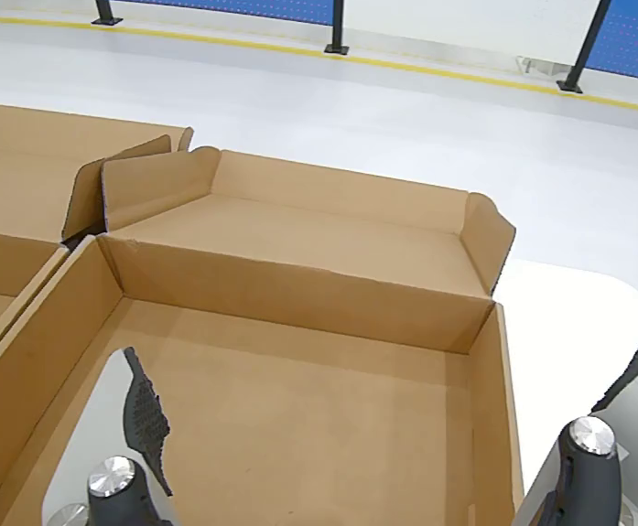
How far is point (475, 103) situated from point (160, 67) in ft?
5.487

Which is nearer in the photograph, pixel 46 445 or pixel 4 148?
pixel 46 445

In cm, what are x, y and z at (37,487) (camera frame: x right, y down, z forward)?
(-17.5, 14.0, 29.2)

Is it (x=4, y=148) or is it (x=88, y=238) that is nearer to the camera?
(x=88, y=238)

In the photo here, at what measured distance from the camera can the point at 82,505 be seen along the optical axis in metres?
0.084

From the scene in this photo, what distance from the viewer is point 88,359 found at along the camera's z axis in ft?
1.185

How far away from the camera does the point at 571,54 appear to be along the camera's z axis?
2.662 metres

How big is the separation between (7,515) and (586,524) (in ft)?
1.097

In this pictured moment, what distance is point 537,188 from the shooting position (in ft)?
6.039

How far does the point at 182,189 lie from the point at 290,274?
18.7 centimetres

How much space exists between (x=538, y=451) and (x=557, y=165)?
6.777ft

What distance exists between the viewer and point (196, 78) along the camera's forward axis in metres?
2.420

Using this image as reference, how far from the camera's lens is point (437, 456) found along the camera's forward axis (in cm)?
30.3

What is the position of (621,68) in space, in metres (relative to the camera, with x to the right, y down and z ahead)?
(1.894, -1.252, 2.553)

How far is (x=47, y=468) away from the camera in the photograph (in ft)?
0.986

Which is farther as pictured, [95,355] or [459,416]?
[95,355]

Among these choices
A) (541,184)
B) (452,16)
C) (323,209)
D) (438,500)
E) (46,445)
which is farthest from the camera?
(452,16)

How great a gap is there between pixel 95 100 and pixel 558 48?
2601 mm

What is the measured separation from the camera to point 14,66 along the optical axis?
2.405 meters

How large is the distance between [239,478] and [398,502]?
0.108 metres

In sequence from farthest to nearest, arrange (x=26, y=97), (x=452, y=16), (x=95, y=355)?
1. (x=452, y=16)
2. (x=26, y=97)
3. (x=95, y=355)

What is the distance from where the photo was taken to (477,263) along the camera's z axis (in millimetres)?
417

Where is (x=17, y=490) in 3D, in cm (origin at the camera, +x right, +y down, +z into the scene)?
(-18.5, 14.1, 28.9)
